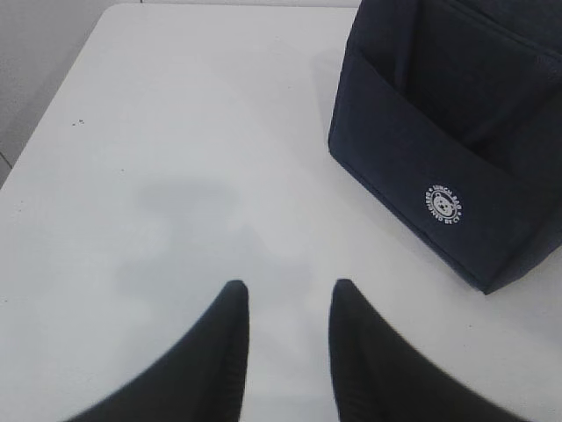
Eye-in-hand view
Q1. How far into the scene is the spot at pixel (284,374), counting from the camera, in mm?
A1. 228 millimeters

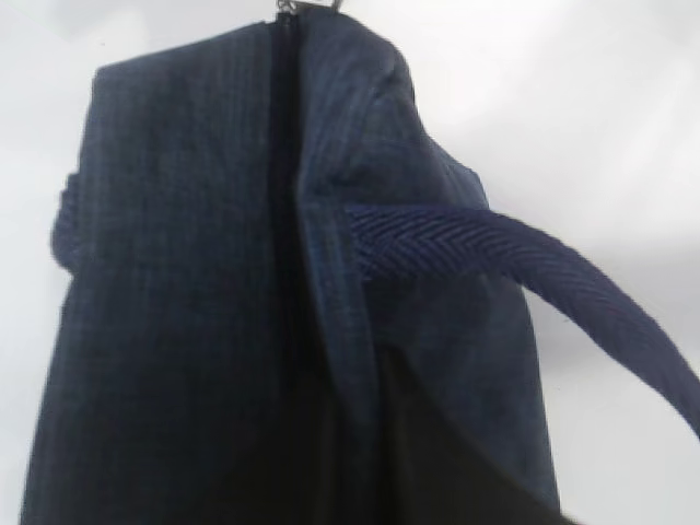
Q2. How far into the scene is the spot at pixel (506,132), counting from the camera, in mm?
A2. 214 millimeters

